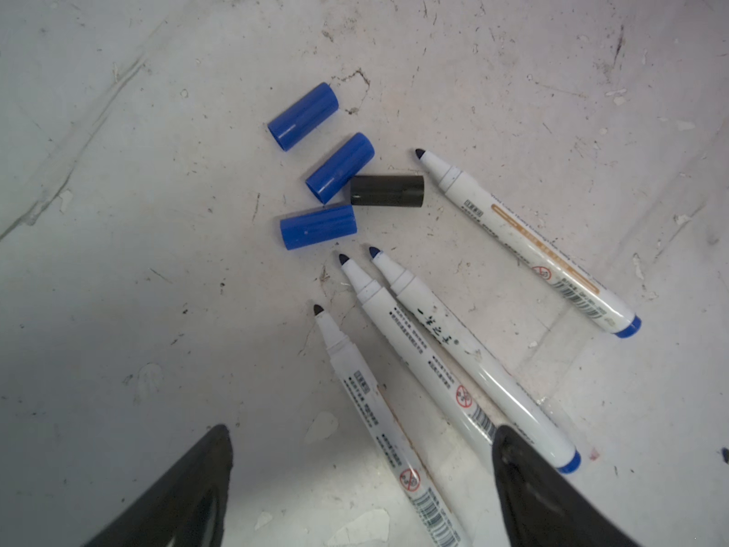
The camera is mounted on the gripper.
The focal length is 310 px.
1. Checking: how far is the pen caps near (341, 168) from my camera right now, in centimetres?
14.3 cm
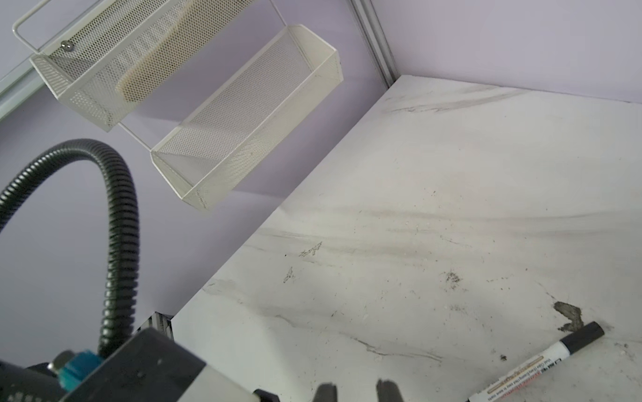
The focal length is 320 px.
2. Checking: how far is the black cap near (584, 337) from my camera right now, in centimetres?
25.2 cm
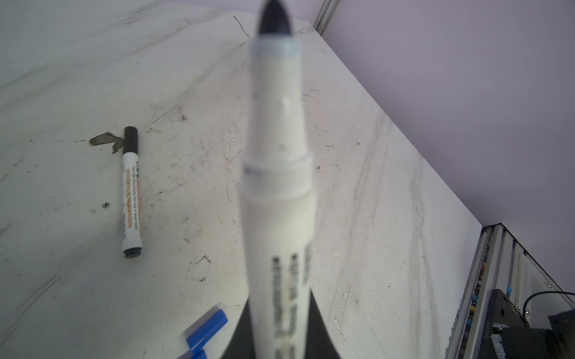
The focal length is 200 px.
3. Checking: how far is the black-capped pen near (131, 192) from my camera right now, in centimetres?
20.1 cm
